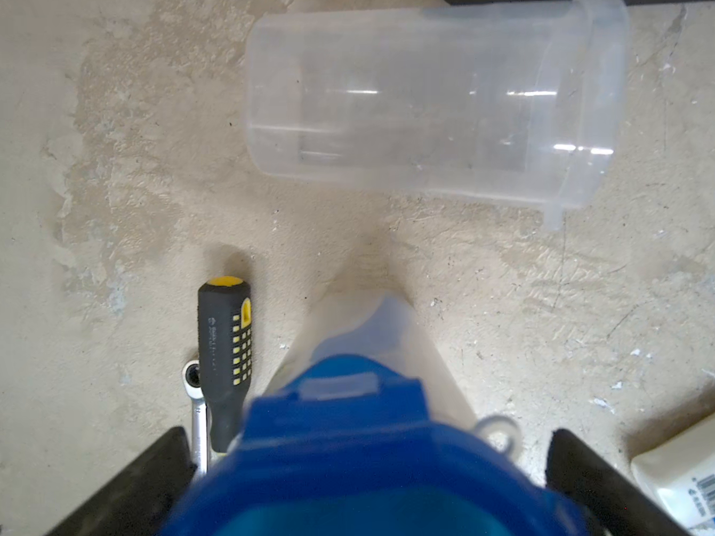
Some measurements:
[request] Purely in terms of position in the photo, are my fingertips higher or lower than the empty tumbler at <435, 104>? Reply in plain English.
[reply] The fingertips are lower in the photo.
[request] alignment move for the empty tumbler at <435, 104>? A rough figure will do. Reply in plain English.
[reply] Move the gripper 2 centimeters to the right and 7 centimeters up.
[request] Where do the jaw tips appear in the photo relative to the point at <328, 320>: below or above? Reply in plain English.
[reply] The jaw tips appear below the point at <328, 320> in the photo.
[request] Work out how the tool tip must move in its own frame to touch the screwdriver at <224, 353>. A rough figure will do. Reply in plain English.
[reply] Using the gripper's own axes, the move from the fingertips to the screwdriver at <224, 353> is 8 centimeters to the left, 4 centimeters down and 8 centimeters forward.
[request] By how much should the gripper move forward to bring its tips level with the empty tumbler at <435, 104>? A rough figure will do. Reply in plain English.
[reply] Approx. 8 centimeters.
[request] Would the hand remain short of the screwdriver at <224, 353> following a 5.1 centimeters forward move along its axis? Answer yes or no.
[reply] yes
